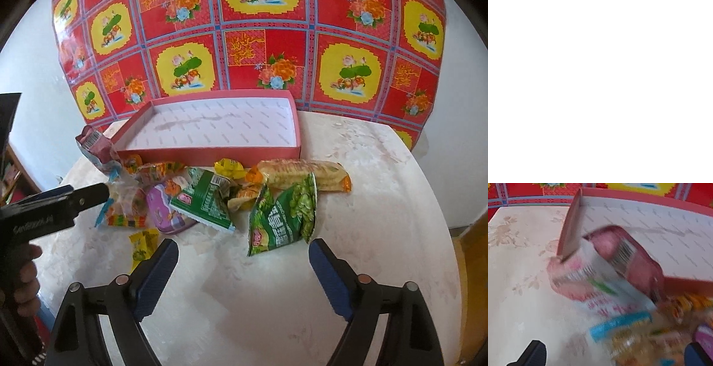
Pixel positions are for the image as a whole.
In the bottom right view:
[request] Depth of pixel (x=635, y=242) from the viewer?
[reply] 12.1 centimetres
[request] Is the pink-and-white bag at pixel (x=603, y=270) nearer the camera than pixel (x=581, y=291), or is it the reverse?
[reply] The pink-and-white bag at pixel (x=603, y=270)
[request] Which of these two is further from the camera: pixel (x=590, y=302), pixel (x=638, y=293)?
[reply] Pixel (x=590, y=302)
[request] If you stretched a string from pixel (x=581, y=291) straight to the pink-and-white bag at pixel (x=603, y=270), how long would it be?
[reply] 3.8 centimetres
